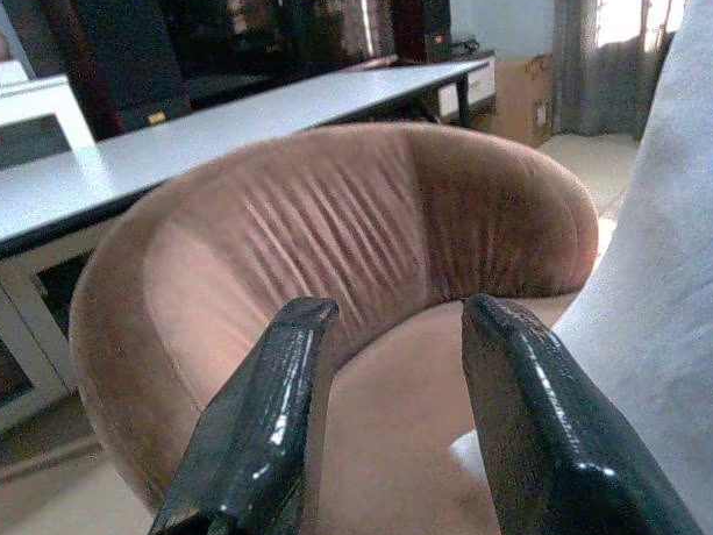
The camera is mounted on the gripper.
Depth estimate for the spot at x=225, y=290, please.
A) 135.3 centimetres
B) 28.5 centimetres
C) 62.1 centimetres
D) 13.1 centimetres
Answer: C) 62.1 centimetres
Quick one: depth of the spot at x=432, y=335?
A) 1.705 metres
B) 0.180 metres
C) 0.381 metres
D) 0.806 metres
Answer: D) 0.806 metres
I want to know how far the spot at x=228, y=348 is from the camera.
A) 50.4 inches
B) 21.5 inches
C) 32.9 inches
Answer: B) 21.5 inches
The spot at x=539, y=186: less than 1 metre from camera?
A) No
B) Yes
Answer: B) Yes
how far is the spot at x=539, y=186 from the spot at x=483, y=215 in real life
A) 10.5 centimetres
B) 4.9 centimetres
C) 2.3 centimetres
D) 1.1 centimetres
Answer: A) 10.5 centimetres
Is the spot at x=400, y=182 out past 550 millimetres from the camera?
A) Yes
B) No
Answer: A) Yes
